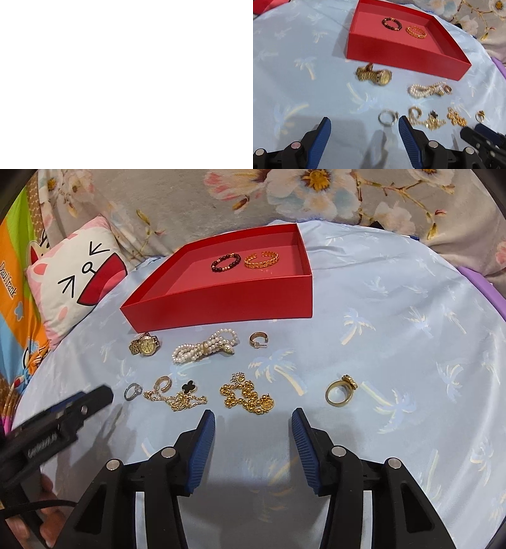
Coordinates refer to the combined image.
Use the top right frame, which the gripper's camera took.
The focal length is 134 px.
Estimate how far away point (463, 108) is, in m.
0.184
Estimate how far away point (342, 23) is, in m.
0.294
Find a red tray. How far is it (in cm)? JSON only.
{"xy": [398, 55], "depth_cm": 19.9}
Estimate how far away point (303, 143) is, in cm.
7.4
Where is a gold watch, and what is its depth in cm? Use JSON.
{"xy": [374, 75], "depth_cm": 18.2}
